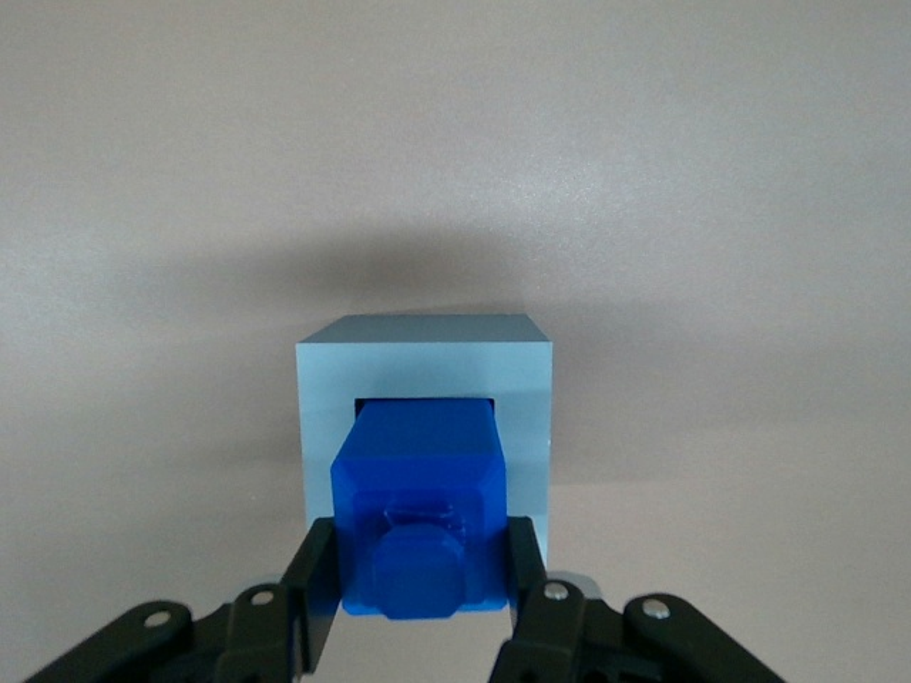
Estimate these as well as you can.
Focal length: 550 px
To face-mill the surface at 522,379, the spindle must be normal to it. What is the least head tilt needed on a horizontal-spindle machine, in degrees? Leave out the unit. 82
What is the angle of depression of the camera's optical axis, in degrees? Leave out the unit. 80
